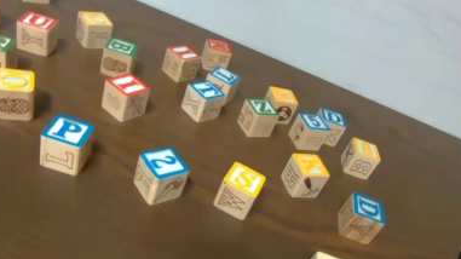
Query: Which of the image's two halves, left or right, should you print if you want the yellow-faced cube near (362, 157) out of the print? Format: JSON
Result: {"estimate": "left"}
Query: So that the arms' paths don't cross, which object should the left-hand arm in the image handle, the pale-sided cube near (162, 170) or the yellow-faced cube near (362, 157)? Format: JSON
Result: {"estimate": "the pale-sided cube"}
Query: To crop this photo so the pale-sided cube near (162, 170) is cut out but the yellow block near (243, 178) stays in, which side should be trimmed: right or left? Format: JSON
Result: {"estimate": "left"}
